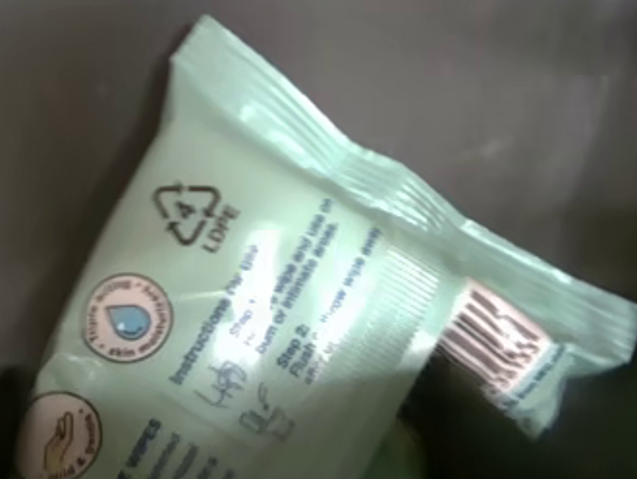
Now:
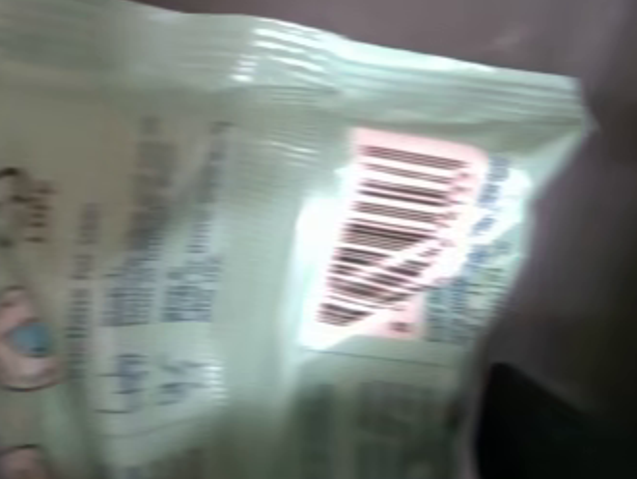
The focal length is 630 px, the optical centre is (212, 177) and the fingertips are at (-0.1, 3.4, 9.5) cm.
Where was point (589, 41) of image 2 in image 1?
[563, 152]
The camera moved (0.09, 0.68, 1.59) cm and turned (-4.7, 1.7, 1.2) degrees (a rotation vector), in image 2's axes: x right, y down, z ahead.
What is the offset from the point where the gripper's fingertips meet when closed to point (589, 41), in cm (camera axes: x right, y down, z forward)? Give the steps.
In image 1: (563, 152)
Lens distortion: small
With the camera's turn undone = (563, 152) rotated by (4.7, -1.7, -1.2) degrees = (540, 94)
Disparity in y = 94 - 41 = 53 px
Pixels from centre = 94 - 177 = -83 px
Depth = (focal length · move down - pixels from centre · move ahead) / disparity = (630 · 0.68 - (-83) · 1.59) / 53 = (428.4 - (-131.97)) / 53 = 560.37 / 53 = 10.6 cm
Right of the camera = (x - centre x) · depth / focal length = (589 - 212) · 10.6 / 630 = 6.3 cm
Down from the camera = (y - centre y) · depth / focal length = (41 - 177) · 10.6 / 630 = -2.3 cm
From the fingertips = (right, down, depth) - fingertips = (6.3, -2.3, 10.6) - (-0.1, 3.4, 9.5) = (6.4, -5.7, 1.1) cm
If I closed now, would that point be between the fingertips? no
